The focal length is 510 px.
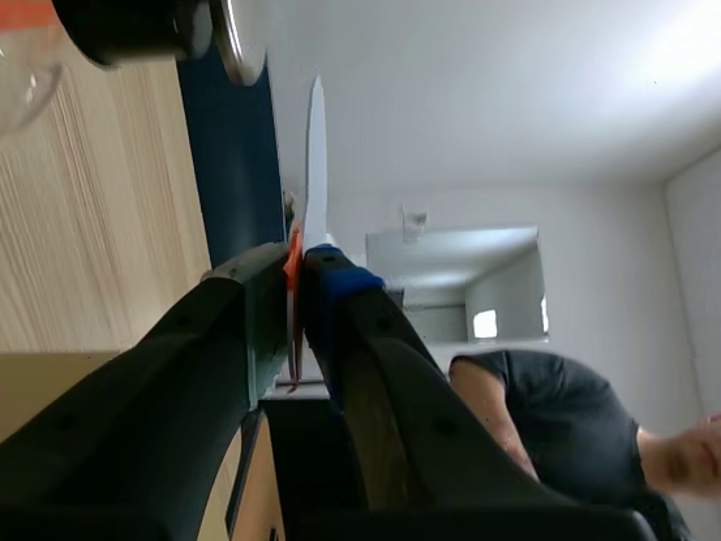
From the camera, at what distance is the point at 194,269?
526 millimetres

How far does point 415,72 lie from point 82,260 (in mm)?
1637

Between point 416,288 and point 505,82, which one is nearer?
point 505,82

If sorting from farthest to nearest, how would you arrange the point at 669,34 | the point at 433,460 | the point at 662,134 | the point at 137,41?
the point at 662,134, the point at 669,34, the point at 137,41, the point at 433,460

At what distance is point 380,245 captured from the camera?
3.10 m

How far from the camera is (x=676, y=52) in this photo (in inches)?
65.60

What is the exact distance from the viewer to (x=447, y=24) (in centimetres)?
148.7

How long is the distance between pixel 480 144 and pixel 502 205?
0.66 meters

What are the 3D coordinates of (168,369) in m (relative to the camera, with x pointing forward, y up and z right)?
(0.075, -0.015, -0.028)

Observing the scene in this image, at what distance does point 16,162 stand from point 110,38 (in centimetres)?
18.7

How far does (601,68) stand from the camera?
1.75 metres

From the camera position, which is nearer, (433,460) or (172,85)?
(433,460)

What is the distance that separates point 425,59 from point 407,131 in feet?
1.81

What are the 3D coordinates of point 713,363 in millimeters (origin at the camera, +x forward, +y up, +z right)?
(2597, -466, 1777)

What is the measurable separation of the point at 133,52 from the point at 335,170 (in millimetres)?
2587

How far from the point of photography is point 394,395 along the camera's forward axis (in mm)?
73

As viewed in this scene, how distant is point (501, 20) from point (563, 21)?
192 millimetres

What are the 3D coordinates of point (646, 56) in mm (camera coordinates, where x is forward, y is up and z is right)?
(1681, 714, 953)

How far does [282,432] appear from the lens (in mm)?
1041

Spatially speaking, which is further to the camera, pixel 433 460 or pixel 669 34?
pixel 669 34

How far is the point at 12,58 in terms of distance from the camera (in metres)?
0.25

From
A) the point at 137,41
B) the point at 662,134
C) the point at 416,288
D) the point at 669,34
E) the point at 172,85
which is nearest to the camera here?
the point at 137,41

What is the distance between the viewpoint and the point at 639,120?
7.075 feet
